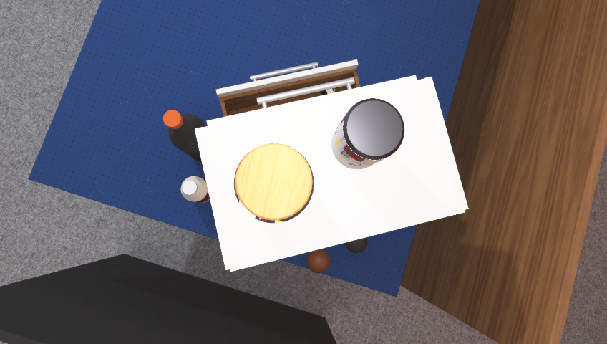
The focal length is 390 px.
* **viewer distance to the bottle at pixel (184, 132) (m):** 0.728
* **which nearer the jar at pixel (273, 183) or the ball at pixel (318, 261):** jar
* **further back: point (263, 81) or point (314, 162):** point (263, 81)
